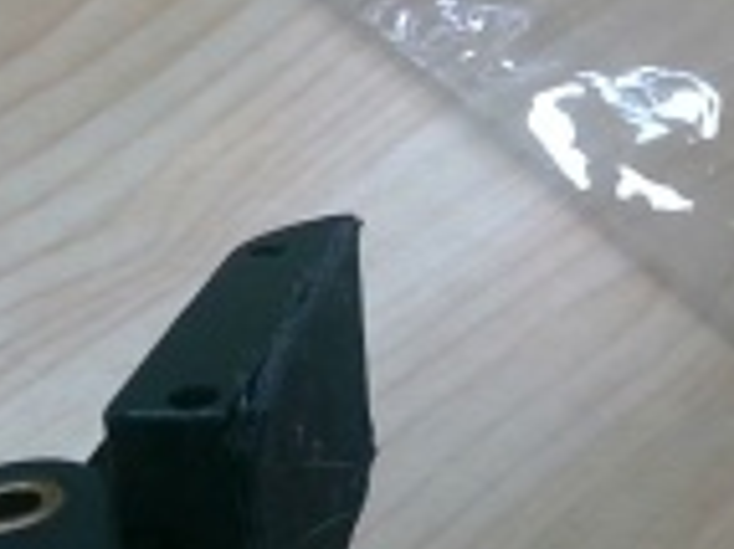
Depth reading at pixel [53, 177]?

19.3cm

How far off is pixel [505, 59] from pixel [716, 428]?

8.2cm

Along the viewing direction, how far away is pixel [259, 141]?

19.7cm

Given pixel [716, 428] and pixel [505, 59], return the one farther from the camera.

Pixel [505, 59]

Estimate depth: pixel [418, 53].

20.8cm

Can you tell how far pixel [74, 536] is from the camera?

7.2cm

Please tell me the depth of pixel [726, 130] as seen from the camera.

19.7cm

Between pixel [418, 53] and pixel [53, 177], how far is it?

6.6cm

